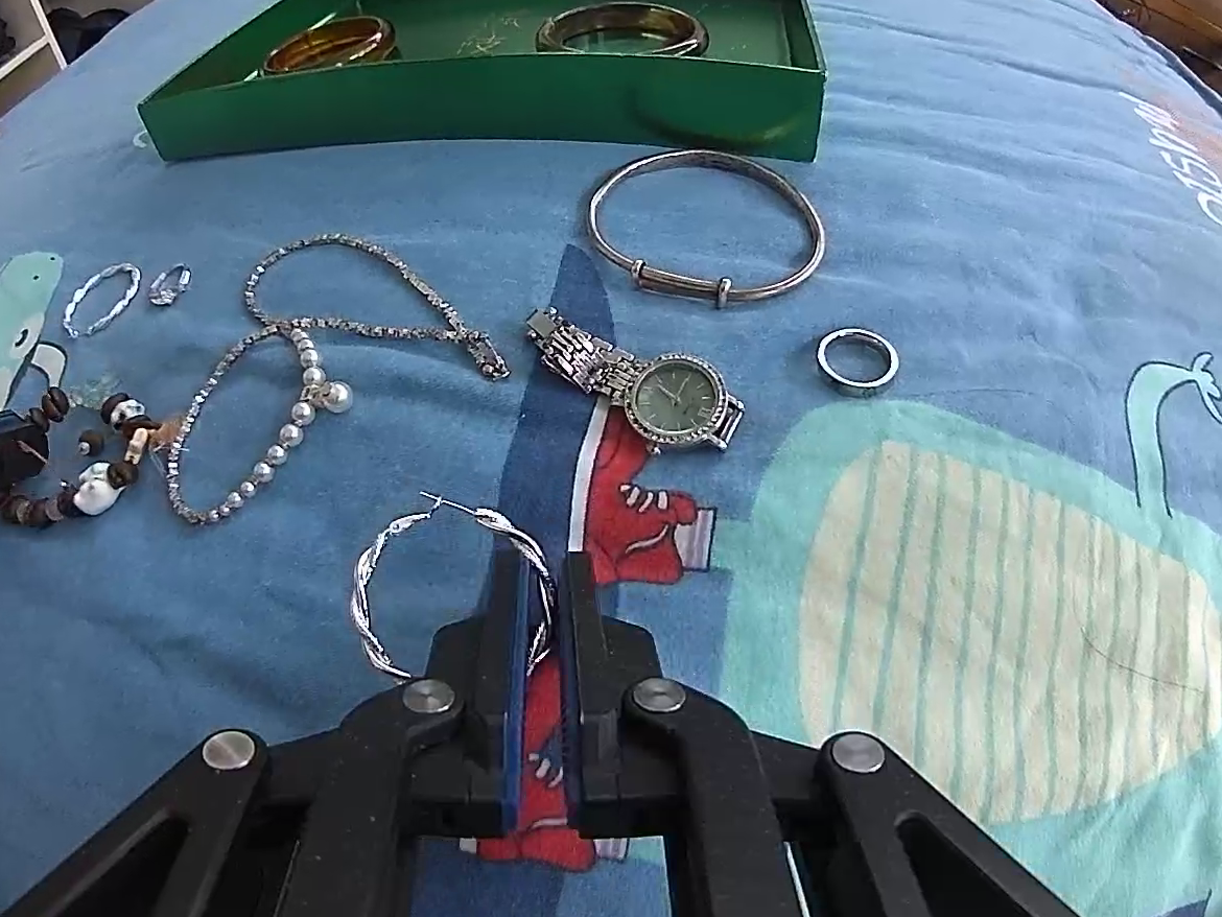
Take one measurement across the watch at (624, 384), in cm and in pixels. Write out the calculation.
Actual span: about 5.0 cm
Opposite edges: (540, 356), (739, 423)
Apparent span = sqrt((739 - 540)^2 + (423 - 356)^2) = 210 px
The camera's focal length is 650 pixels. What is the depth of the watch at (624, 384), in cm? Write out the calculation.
Distance = focal length * actual span / apparent span = 650 * 5.0 / 210 = 15.5 cm
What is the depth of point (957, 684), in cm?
10.2
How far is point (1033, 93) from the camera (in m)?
0.23
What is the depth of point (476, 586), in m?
0.13
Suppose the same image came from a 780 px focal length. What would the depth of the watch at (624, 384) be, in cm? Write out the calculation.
Distance = focal length * actual span / apparent span = 780 * 5.0 / 210 = 18.6 cm
